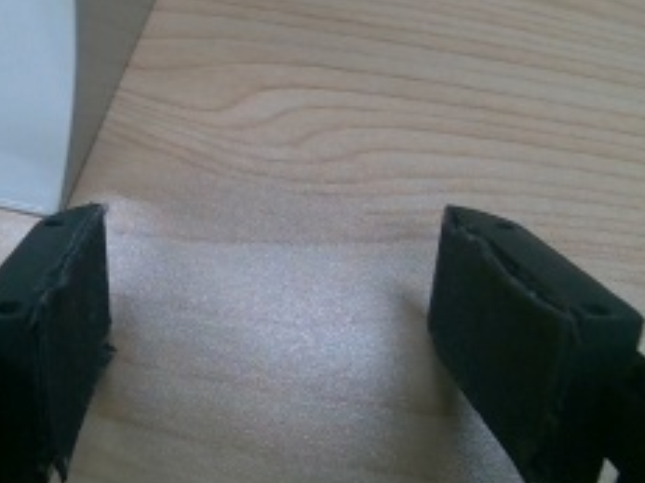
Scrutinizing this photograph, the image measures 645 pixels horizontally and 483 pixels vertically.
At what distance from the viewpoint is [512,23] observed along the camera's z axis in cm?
15.5

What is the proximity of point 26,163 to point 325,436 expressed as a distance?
0.078m

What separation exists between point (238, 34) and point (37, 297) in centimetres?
9.6

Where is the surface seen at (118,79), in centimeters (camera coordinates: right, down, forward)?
(-4.5, -3.6, 13.0)

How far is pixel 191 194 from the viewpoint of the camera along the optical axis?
11.8cm

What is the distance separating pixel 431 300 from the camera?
0.355ft

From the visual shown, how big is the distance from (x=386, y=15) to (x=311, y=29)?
1.9 centimetres

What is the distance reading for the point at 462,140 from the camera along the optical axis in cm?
13.5

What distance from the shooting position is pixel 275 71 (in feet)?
0.449

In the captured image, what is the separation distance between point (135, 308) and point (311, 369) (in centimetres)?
3.3

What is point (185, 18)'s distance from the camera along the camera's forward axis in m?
0.141

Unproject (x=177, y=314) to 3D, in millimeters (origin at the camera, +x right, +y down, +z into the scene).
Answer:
(-26, 13, 106)

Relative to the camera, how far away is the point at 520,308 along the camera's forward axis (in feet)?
0.254

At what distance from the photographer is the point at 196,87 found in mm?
131

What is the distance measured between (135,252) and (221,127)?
3.4cm

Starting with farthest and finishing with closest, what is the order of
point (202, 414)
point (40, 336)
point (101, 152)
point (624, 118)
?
point (624, 118) → point (101, 152) → point (202, 414) → point (40, 336)

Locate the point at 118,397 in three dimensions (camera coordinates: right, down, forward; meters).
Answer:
(-0.034, 0.026, 0.098)

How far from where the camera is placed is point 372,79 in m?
0.140

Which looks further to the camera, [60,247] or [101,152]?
[101,152]

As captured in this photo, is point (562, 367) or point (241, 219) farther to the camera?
point (241, 219)

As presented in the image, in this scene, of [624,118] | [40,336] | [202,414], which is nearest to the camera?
[40,336]

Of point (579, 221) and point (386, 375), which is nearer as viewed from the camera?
point (386, 375)

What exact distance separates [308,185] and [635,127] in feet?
0.243
